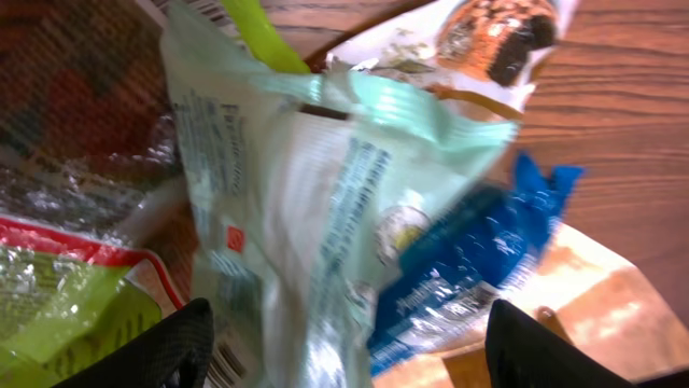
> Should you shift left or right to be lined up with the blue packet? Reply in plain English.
To bring the tool in line with the blue packet, nudge it right.
